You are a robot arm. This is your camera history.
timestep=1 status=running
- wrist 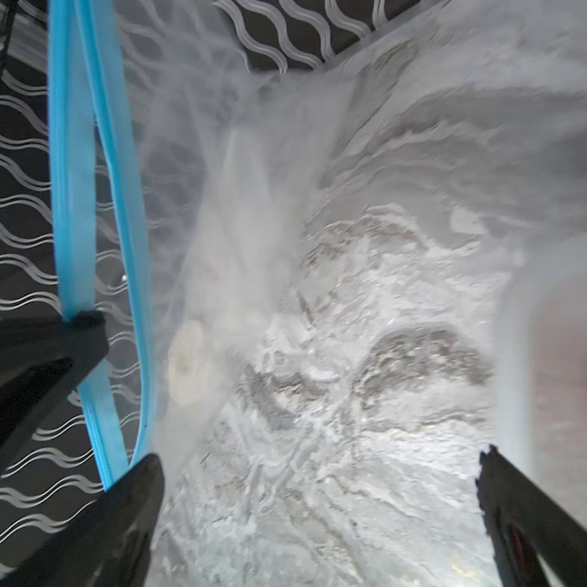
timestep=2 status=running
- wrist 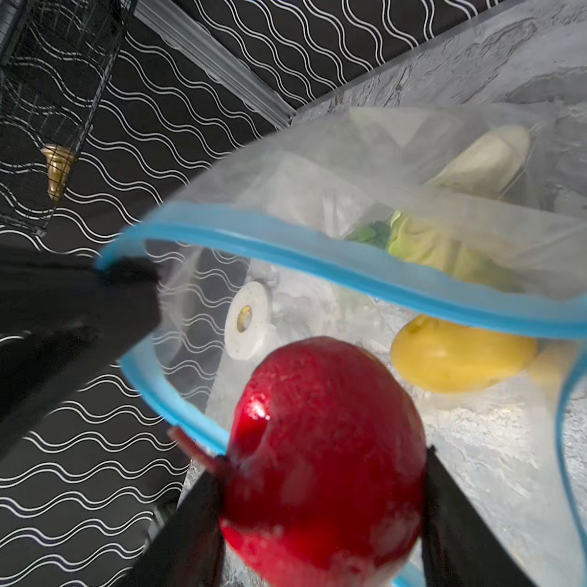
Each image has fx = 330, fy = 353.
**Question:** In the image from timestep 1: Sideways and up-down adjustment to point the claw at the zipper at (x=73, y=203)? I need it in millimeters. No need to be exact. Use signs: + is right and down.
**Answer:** (-92, -57)

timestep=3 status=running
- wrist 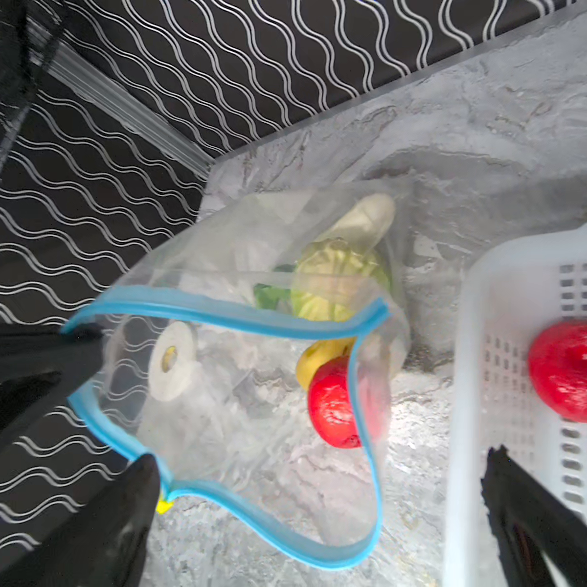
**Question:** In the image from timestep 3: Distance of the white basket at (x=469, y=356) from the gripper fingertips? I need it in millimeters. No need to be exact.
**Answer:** 130

